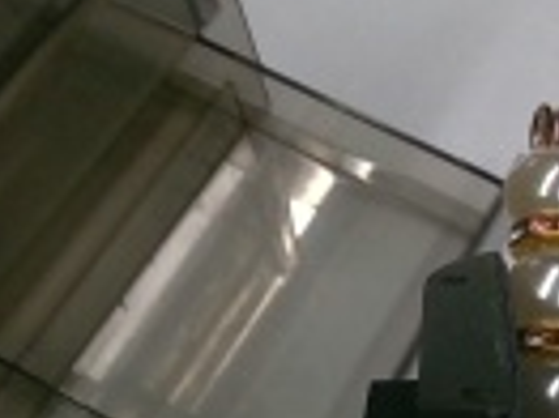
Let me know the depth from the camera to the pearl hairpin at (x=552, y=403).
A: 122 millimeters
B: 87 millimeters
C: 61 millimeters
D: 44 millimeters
B
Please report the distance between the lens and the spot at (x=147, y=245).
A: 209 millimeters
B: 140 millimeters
A
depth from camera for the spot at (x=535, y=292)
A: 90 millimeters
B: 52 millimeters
A
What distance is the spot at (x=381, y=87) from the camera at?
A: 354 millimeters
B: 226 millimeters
B
